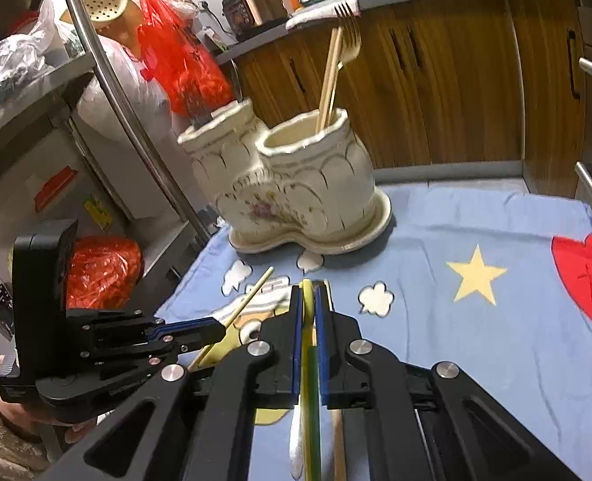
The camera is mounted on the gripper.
Input: the depth at the point at column 373, row 330?
Output: 7.6 inches.
Input: Ranking the point at column 197, row 61 and the point at column 235, row 64 by distance from the camera, which comes out farther?
Output: The point at column 235, row 64.
Input: I want the one farther from the camera, the point at column 290, row 100 or the point at column 172, row 371.
Output: The point at column 290, row 100.
Input: Compare the depth of the point at column 531, row 334 and the point at column 260, row 98; which is closer to the camera?
Output: The point at column 531, row 334.
Input: Find the real distance, not the image one, between the point at column 373, row 330 and the point at column 260, row 98.
Output: 44.9 inches.
Input: Checking: how far is the point at column 235, row 64 from the point at column 531, row 334?
Output: 49.3 inches.
